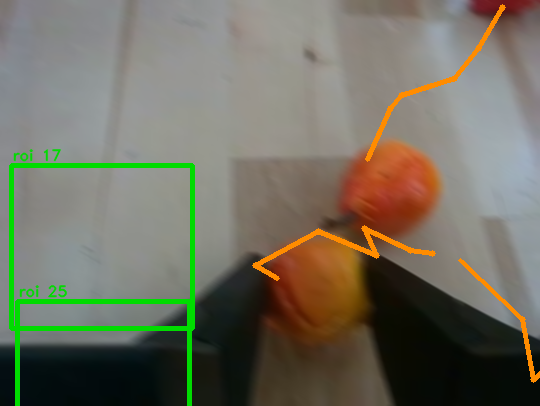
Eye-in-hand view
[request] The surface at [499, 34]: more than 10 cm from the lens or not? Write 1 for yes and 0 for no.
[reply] 1
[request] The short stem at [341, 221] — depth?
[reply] 10.5 cm
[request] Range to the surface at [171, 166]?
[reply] 12.9 cm
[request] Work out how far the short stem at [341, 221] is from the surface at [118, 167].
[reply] 7.8 cm
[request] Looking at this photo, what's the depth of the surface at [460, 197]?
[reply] 13.2 cm
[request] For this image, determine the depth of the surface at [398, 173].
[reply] 10.6 cm
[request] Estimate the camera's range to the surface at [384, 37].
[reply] 16.1 cm
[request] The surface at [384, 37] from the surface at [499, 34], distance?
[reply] 5.8 cm
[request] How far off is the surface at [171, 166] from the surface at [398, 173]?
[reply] 7.6 cm
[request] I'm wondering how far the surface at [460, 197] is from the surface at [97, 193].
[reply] 12.9 cm
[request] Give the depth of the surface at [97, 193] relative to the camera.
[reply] 12.4 cm
